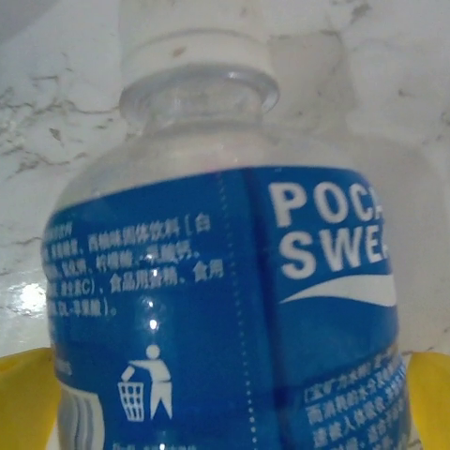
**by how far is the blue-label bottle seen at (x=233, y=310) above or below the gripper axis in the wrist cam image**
0.034m up

